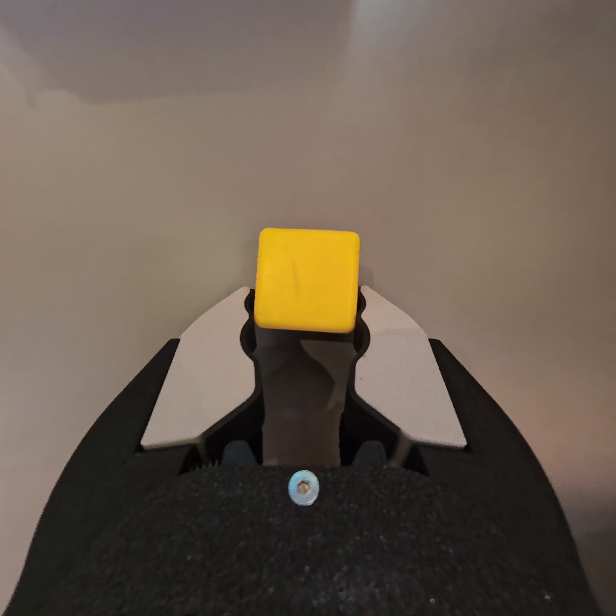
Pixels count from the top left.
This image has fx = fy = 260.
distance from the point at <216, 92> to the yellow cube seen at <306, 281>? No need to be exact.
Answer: ~14 centimetres
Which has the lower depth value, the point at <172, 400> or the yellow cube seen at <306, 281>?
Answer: The point at <172, 400>
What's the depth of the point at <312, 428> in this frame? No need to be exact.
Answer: ~14 centimetres
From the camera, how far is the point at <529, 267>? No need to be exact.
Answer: ~14 centimetres
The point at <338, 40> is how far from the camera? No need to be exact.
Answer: ~15 centimetres
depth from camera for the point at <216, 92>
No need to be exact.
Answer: ~15 centimetres
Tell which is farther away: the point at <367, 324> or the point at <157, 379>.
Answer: The point at <367, 324>
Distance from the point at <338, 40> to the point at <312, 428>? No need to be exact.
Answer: ~22 centimetres
